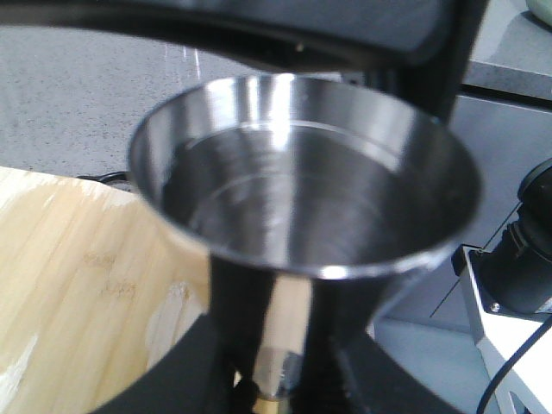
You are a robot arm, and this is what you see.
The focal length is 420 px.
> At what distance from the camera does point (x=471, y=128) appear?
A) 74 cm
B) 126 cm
A) 74 cm
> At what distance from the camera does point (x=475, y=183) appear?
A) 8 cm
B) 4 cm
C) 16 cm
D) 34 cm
A) 8 cm
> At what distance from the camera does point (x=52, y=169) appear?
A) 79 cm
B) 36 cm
B) 36 cm
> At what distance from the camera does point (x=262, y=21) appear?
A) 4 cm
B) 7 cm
B) 7 cm
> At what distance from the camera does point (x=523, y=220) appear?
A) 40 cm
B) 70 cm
A) 40 cm
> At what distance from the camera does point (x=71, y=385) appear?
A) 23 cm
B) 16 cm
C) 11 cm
A) 23 cm
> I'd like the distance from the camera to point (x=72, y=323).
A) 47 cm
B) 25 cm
B) 25 cm
